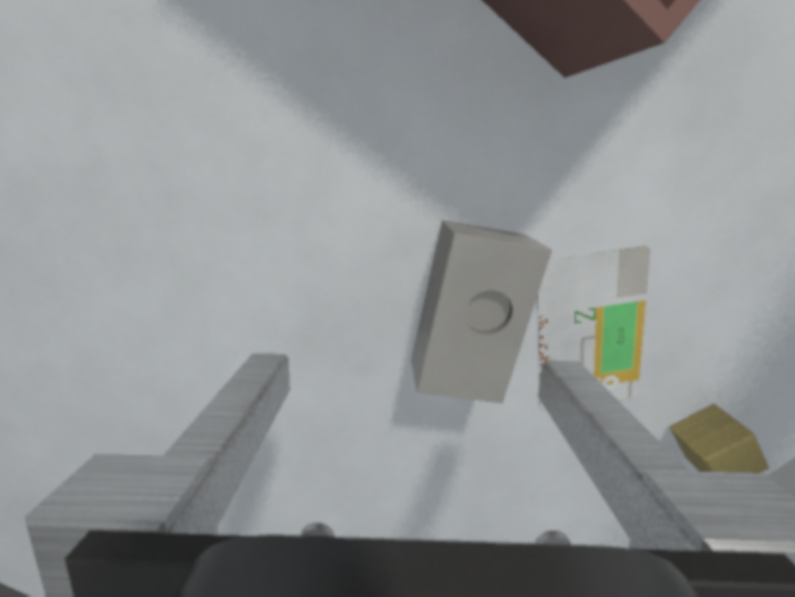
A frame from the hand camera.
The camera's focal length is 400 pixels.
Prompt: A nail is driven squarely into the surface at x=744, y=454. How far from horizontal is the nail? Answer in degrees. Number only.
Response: 89

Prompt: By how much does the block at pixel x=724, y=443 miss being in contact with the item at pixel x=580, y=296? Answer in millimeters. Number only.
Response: 31

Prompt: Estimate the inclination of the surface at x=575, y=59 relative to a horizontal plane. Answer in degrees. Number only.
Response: 90

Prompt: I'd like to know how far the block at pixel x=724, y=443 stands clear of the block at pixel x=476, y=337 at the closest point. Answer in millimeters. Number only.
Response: 114

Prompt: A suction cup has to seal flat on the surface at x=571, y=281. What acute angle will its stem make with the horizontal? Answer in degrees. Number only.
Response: 90

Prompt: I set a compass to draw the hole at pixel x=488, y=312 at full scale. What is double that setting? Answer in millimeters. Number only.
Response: 20

